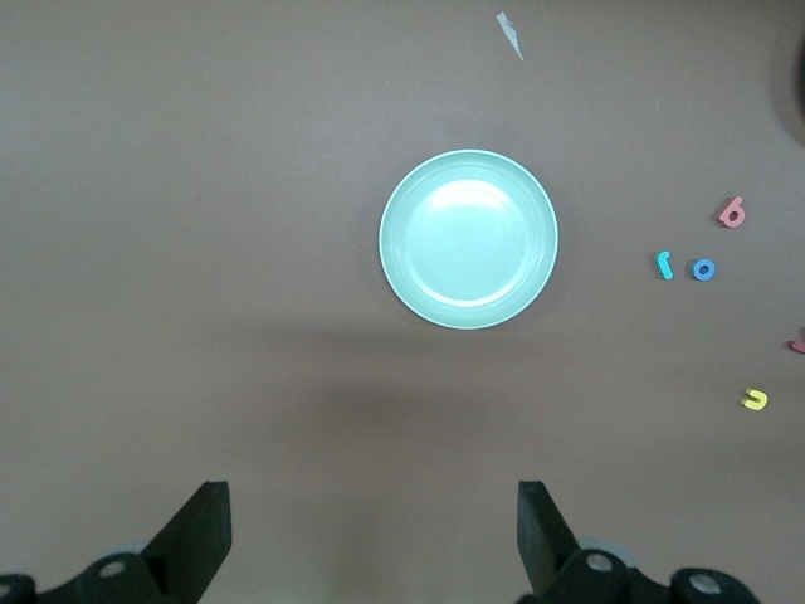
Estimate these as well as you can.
(1) Does the green plate at pixel (468, 225) measure wider than 10 cm across? Yes or no?
Solution: Yes
(2) Estimate the camera's range to the green plate at pixel (468, 225). I need it in cm. Just the number.
Solution: 55.6
